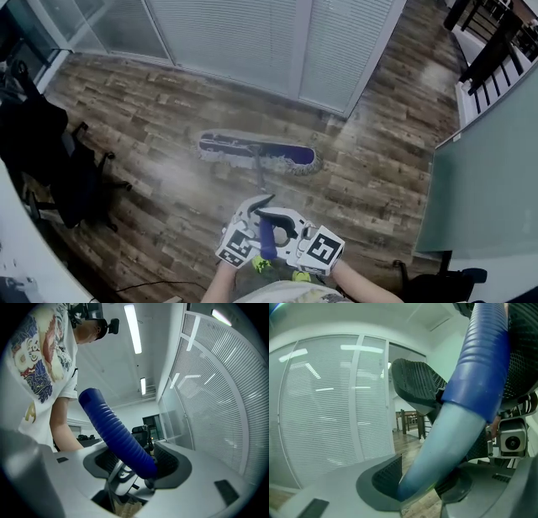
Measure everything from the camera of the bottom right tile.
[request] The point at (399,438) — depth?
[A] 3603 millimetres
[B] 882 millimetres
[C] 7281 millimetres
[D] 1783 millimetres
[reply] [A] 3603 millimetres
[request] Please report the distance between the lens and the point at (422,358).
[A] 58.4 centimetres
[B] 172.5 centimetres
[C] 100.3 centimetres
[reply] [B] 172.5 centimetres
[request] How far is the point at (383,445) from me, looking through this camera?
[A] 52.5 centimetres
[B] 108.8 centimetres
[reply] [B] 108.8 centimetres
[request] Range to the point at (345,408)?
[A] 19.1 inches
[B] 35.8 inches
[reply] [B] 35.8 inches
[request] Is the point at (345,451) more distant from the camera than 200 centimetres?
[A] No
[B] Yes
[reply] [A] No
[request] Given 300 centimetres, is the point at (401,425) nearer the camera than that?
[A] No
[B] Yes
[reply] [A] No
